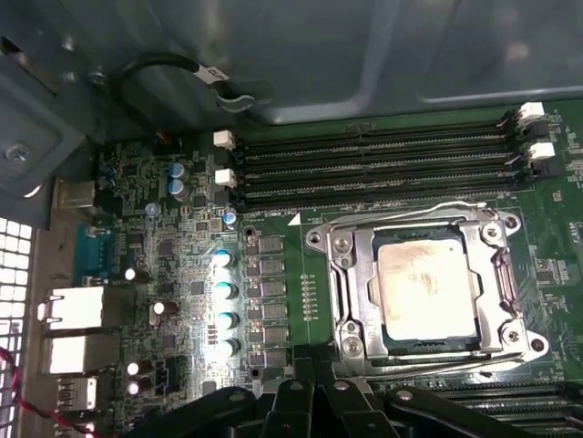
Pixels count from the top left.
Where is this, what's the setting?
Inside an open computer or server case, looking down at a green circuit board.

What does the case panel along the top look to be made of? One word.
Metal

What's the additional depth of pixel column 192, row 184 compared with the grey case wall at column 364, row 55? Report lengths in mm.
38

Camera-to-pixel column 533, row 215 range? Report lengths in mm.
172

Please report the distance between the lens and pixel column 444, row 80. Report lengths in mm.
167

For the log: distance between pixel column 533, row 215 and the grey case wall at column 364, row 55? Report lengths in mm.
111

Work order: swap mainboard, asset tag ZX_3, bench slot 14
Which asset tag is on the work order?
ZX_3

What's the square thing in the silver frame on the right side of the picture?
A CPU in its socket

